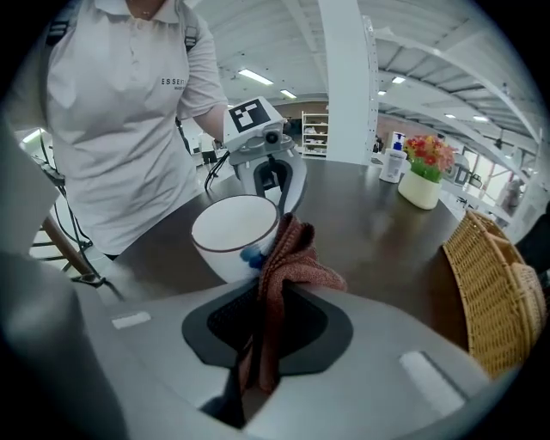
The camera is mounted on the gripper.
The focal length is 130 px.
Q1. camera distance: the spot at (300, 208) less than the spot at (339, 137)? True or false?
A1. True.

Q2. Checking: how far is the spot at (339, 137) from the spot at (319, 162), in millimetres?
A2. Approximately 339 millimeters.

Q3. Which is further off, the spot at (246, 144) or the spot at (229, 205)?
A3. The spot at (246, 144).

